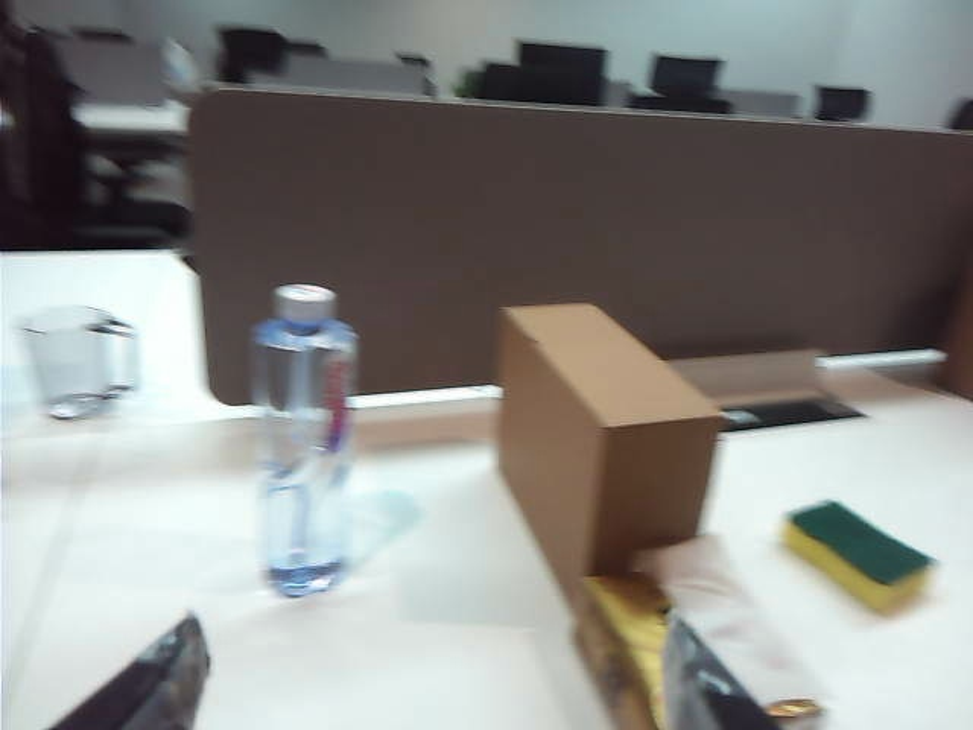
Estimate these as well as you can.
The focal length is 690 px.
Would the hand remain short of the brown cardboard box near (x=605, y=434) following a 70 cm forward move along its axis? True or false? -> false
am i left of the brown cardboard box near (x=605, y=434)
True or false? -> true
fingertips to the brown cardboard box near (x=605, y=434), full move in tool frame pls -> 7.5 cm to the right, 17.4 cm down, 30.3 cm forward
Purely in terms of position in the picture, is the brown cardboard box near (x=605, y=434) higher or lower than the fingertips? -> higher
